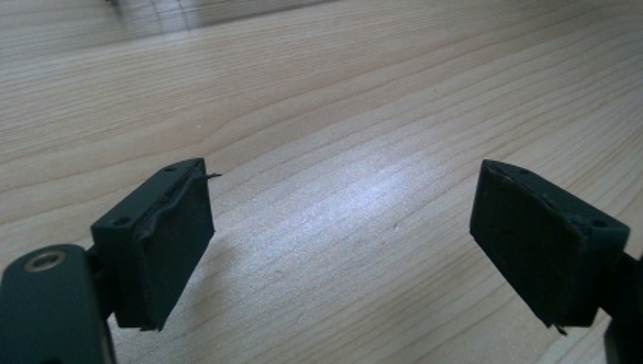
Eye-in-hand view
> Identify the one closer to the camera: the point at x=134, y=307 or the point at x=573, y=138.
the point at x=134, y=307
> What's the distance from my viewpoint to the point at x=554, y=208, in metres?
0.072 metres
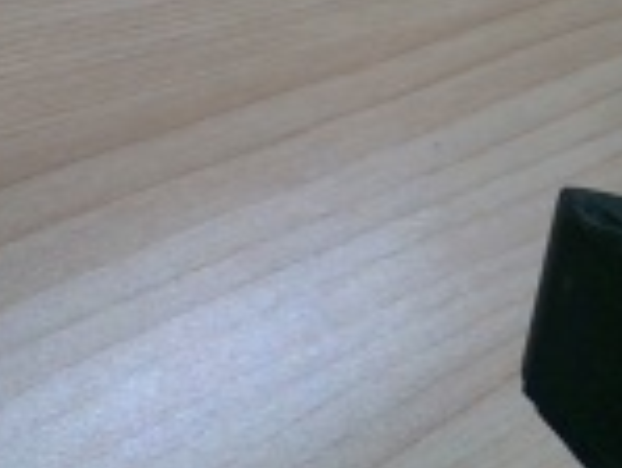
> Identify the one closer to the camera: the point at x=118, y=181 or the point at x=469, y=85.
the point at x=118, y=181
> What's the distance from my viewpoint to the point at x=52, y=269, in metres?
0.157 metres
